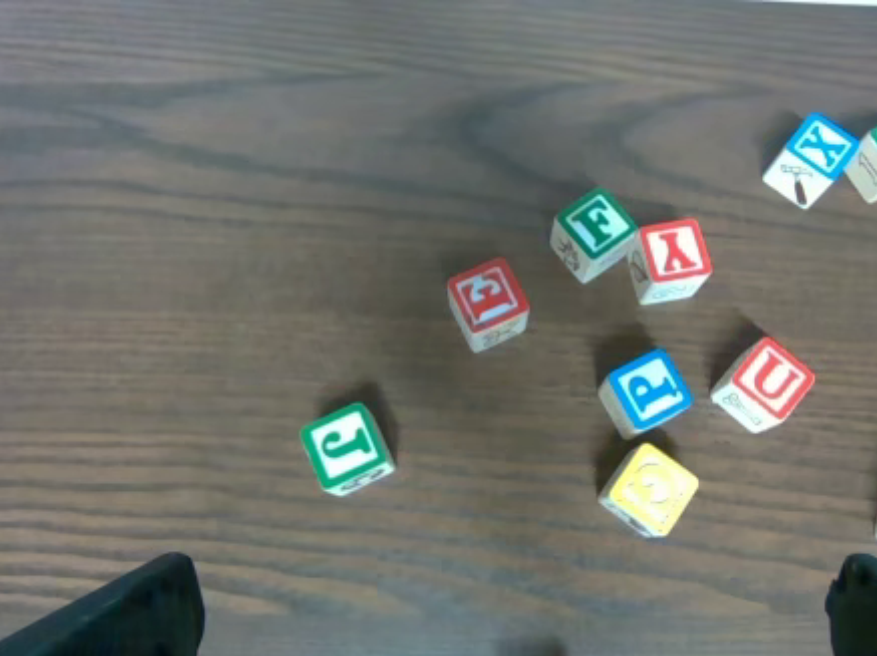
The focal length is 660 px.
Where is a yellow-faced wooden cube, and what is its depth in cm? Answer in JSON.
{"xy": [651, 488], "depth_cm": 28.3}
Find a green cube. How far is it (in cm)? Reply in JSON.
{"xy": [342, 440], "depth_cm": 28.3}
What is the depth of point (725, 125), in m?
0.372
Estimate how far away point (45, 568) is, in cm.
29.2
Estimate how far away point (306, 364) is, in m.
0.323
